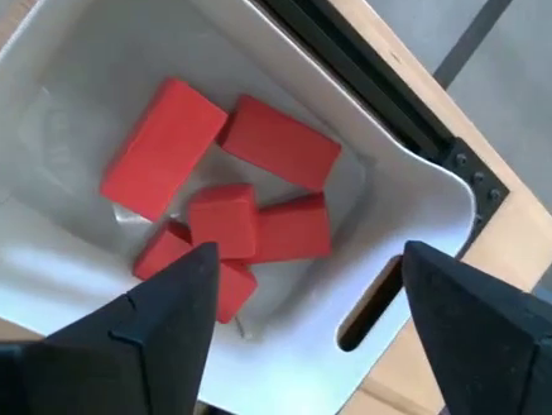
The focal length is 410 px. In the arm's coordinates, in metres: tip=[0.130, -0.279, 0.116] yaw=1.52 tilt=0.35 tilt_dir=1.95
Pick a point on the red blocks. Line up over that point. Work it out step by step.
Red blocks: pixel (225, 206)
Spot straight below the gripper: (222, 172)
Offset right in the image: about -0.004 m
Offset up in the image: about -0.013 m
Image right, in the arm's axes = (cos(yaw), sin(yaw)) = (cos(1.52), sin(1.52)) = (0.051, 0.999)
Image up, in the arm's axes = (-sin(yaw), cos(yaw)) = (-0.999, 0.051)
Move = offset right * image right + offset up * image up = -0.004 * (0.051, 0.999) + (-0.013) * (-0.999, 0.051) = (0.013, -0.005) m
Goal = tip + move = (0.130, -0.279) + (0.013, -0.005) = (0.143, -0.284) m
Distance to move = sqrt(0.013^2 + (-0.005)^2) = 0.014 m
Lined up before the move (within 0.02 m)? 0.014 < 0.02, so yes
